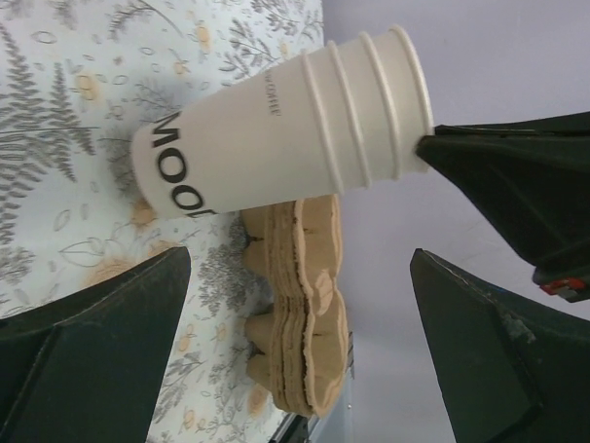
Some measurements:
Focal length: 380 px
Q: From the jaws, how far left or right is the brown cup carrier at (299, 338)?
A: Left 0.3 centimetres
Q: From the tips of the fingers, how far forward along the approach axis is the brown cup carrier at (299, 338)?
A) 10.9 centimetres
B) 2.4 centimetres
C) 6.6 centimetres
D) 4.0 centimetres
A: D) 4.0 centimetres
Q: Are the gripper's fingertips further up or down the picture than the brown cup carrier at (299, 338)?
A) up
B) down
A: A) up
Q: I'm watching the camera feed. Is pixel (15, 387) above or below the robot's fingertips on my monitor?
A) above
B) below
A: B) below
